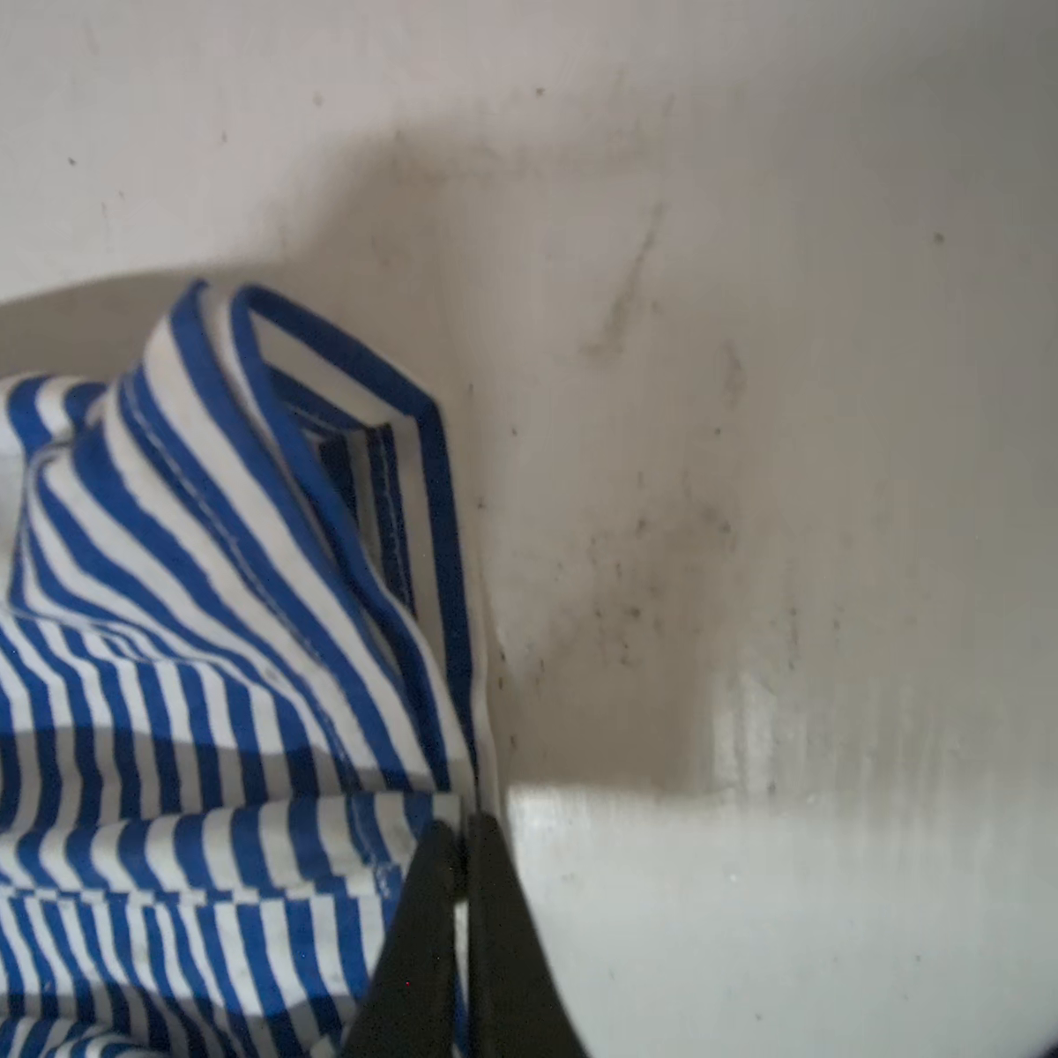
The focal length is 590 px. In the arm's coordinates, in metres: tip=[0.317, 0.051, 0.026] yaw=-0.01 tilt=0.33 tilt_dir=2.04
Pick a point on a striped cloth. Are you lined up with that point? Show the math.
Striped cloth: pixel (36, 689)
Spot straight below the gripper: (458, 801)
Offset right in the image ≈ -0.077 m
Offset up in the image ≈ 0.017 m
Image right, in the arm's axes = (cos(yaw), sin(yaw)) = (cos(-0.01), sin(-0.01)) = (1.000, -0.010)
Image up, in the arm's axes = (-sin(yaw), cos(yaw)) = (0.010, 1.000)
Move = offset right × image right + offset up × image up = -0.077 × (1.000, -0.010) + 0.017 × (0.010, 1.000) = (-0.077, 0.018) m
New position = tip + move = (0.317, 0.051) + (-0.077, 0.018) = (0.240, 0.069) m
Length of the move = √((-0.077)² + 0.018²) = 0.079 m
Lined up (within 0.02 m)? 0.079 ≥ 0.02, so no
